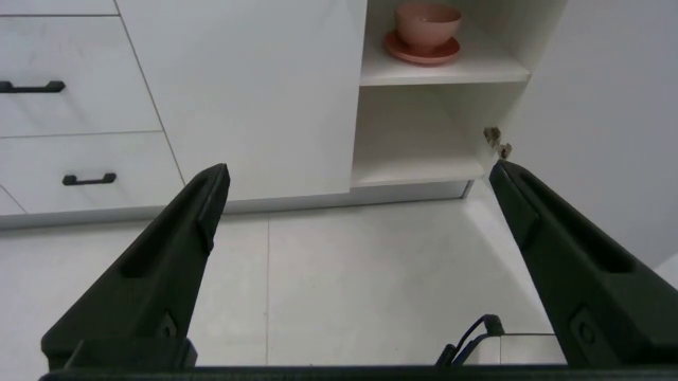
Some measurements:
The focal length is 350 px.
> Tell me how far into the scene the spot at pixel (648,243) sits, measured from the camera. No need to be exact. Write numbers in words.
fifty-four centimetres
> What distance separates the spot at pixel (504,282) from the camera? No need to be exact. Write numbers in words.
eighty-three centimetres
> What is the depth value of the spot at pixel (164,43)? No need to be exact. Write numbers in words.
fifty-five centimetres
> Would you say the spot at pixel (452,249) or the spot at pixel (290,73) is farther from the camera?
the spot at pixel (452,249)
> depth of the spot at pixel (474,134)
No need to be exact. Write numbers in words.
ninety-four centimetres
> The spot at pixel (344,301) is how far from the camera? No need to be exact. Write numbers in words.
seventy-eight centimetres
